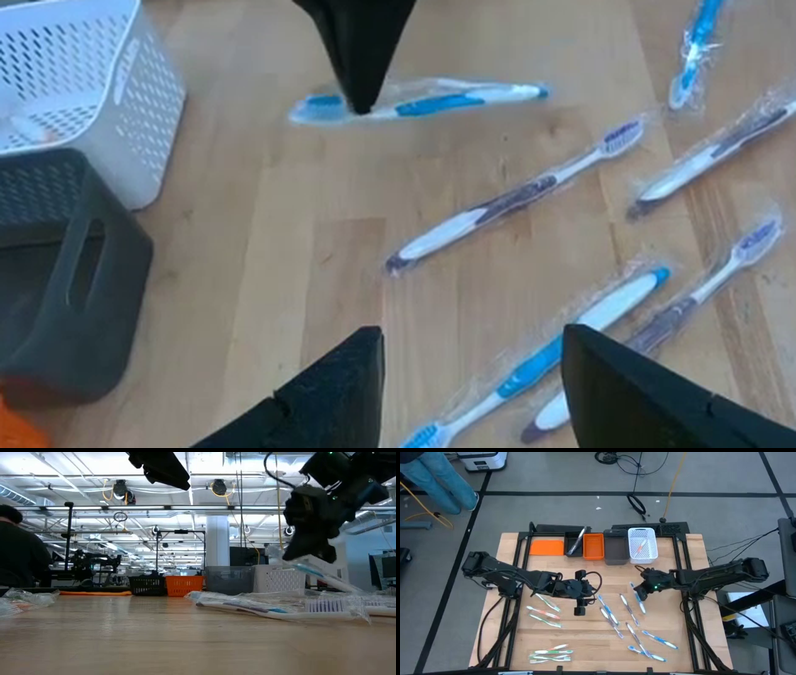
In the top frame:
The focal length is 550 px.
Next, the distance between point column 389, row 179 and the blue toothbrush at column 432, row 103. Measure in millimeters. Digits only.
63
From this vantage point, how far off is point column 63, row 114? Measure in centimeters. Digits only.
47.7
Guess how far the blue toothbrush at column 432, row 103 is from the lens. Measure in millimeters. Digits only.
390
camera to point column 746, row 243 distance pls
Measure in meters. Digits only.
0.301
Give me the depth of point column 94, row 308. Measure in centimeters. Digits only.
31.5
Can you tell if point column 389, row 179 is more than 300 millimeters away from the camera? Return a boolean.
true
